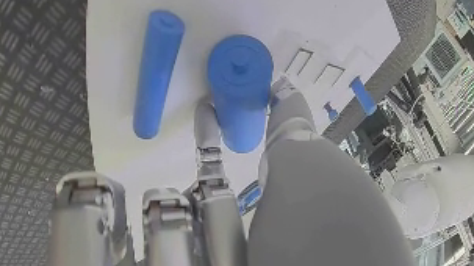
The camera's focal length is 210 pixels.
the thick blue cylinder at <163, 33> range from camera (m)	0.065
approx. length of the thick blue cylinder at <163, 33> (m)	0.049
